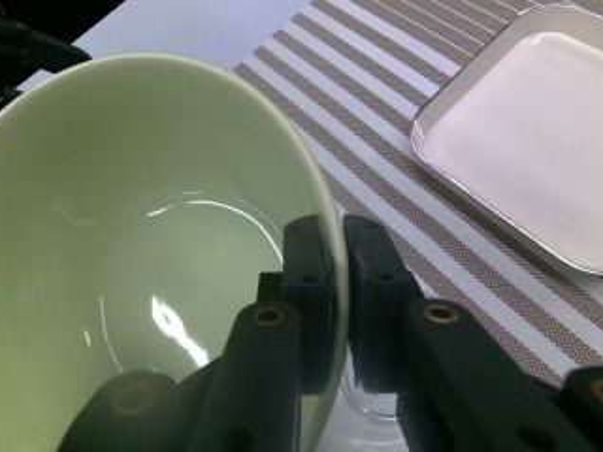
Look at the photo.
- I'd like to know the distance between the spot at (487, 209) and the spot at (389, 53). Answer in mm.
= 151
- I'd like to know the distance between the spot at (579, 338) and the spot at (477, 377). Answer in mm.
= 211
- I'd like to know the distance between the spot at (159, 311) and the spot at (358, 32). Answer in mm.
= 274
